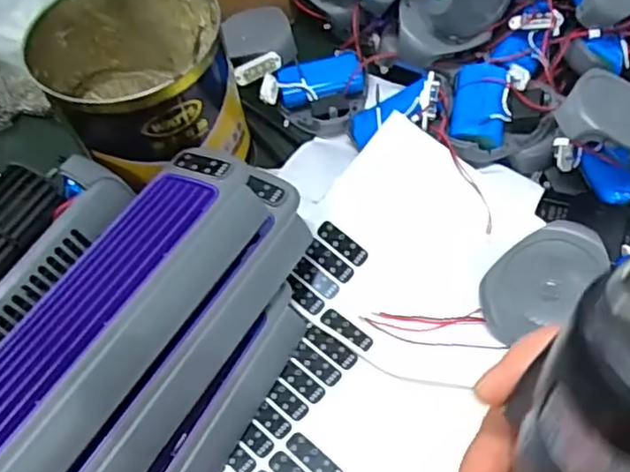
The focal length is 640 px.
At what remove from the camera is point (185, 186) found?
0.378m

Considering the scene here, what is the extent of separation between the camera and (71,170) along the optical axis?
1.313 ft

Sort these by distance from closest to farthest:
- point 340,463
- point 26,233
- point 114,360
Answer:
point 114,360
point 340,463
point 26,233

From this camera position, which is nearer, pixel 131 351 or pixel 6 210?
pixel 131 351

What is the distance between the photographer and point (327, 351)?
0.400 meters

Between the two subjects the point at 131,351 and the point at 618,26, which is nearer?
the point at 131,351

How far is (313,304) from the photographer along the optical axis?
42.2 centimetres

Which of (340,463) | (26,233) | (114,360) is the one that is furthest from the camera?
(26,233)

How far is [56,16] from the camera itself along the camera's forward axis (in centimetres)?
43.1

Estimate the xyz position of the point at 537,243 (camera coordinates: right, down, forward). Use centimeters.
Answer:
(13.3, 0.5, 37.3)

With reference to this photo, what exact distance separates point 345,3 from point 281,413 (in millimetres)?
336

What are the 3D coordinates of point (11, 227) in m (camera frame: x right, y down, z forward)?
(-0.181, -0.004, 0.392)

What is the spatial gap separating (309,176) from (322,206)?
3.9 cm

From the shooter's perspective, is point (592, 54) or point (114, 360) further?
point (592, 54)

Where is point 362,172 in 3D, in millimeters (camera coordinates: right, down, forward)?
(33, -42, 435)

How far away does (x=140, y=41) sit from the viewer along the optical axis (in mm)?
481

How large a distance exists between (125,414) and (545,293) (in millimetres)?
247

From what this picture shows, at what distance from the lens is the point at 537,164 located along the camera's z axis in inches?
17.42

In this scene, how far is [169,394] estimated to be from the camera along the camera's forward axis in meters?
0.338

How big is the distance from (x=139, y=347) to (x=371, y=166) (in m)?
0.196

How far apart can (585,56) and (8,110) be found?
1.463 feet

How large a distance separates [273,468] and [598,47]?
36.9cm

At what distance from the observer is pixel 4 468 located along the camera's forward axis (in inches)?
11.19
